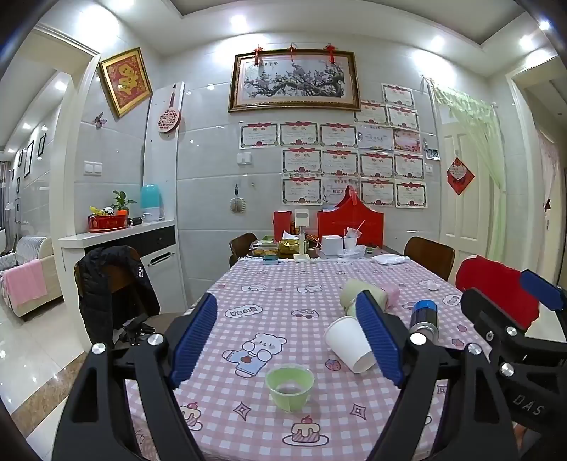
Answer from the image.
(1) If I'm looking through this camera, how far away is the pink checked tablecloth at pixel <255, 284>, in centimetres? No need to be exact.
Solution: 70 cm.
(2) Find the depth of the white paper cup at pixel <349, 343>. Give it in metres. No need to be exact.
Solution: 0.31 m.
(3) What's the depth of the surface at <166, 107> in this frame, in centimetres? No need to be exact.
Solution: 136 cm.
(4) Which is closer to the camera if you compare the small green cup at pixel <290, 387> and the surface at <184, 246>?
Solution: The small green cup at pixel <290, 387>.
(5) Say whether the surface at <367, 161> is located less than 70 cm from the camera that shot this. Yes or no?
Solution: No.
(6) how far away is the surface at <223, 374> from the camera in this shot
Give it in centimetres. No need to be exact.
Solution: 29 cm.
